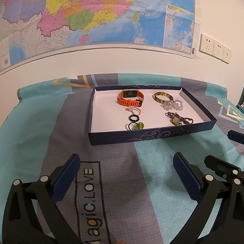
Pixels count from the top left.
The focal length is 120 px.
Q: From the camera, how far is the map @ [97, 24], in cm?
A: Somewhere near 26.7 centimetres.
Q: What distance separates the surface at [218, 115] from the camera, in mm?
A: Approximately 282 millimetres.
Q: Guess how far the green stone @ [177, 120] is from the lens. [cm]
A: Roughly 24.4 centimetres.
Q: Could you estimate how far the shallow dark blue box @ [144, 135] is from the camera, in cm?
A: I'd say 20.1 centimetres.
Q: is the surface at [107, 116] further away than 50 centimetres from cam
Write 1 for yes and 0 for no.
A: 0
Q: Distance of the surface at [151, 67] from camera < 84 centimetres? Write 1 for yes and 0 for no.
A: 1
